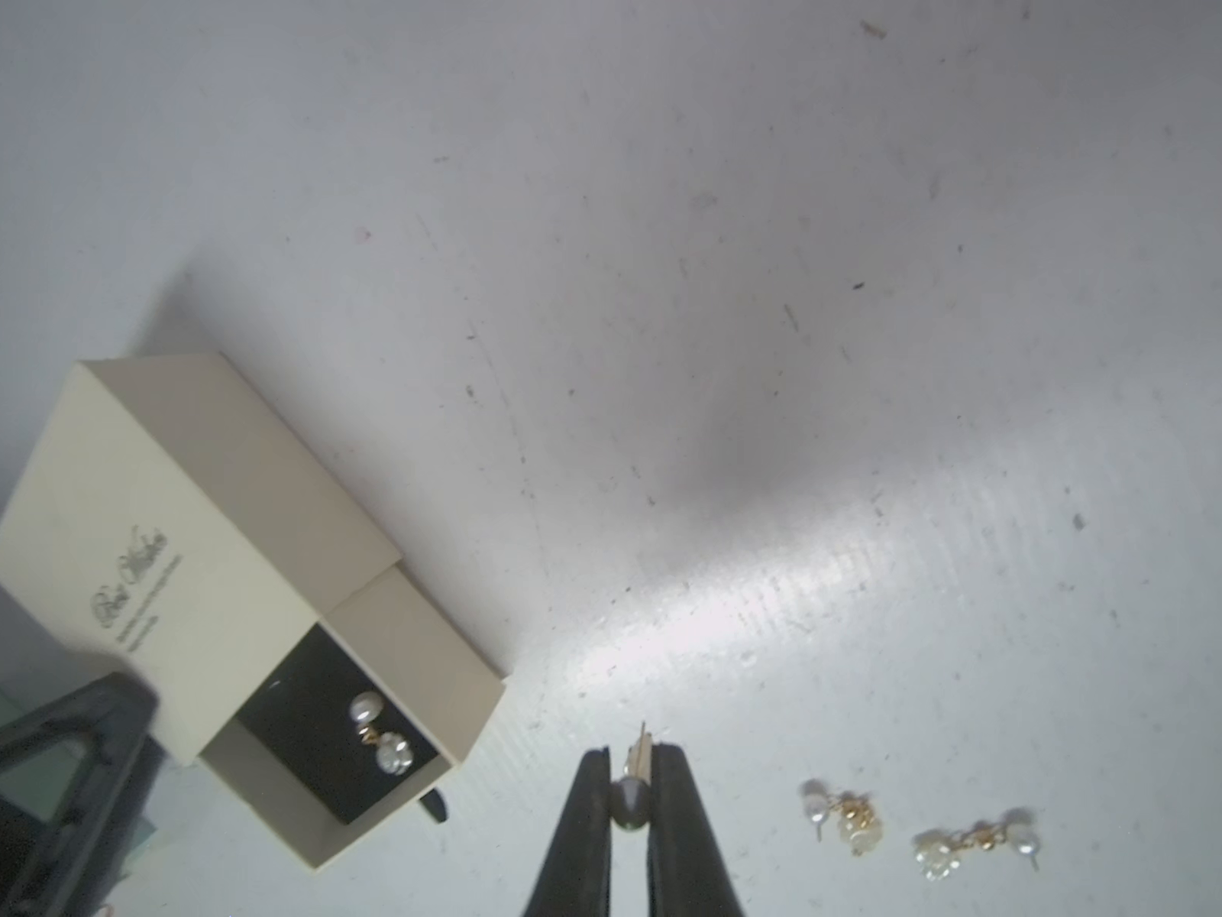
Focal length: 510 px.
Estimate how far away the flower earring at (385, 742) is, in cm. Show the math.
Physical size ≈ 2.9 cm
Endpoints: (357, 695), (403, 772)
Size in the image = √((403 − 357)² + (772 − 695)²) = 90 px
Distance from the camera = focal length × physical size / size in the image = 510 × 2.9 / 90 = 16.4 cm
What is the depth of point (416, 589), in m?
0.16
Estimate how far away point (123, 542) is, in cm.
13.5
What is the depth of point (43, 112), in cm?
14.0
